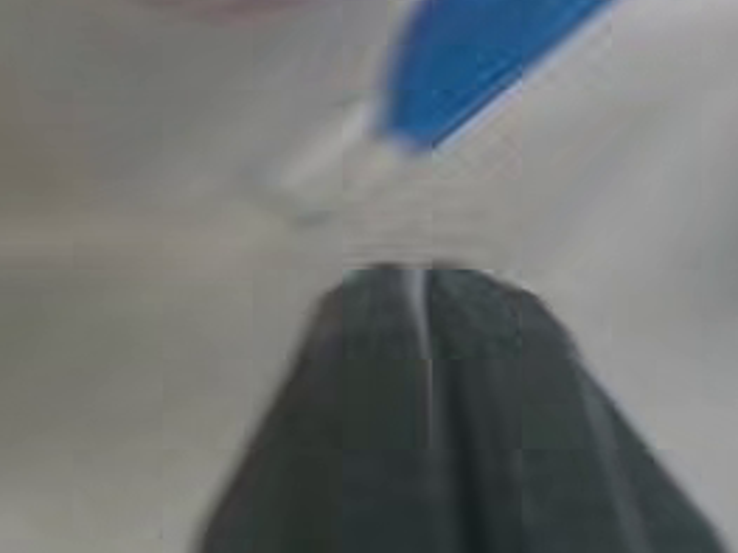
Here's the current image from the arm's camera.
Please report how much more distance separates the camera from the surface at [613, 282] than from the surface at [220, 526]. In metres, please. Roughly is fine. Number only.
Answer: 0.13
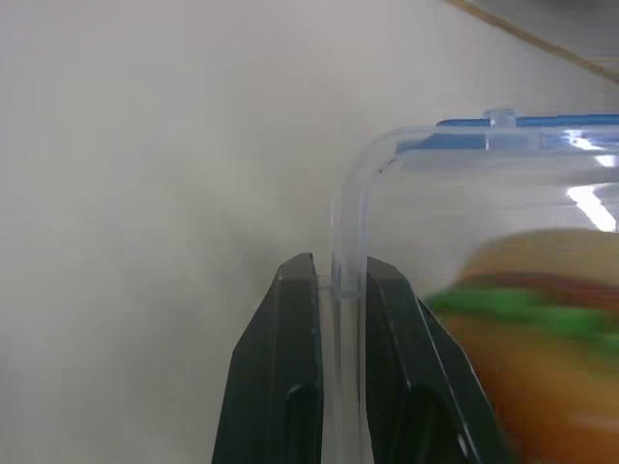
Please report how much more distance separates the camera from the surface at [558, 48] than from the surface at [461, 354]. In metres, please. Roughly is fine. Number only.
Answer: 0.18
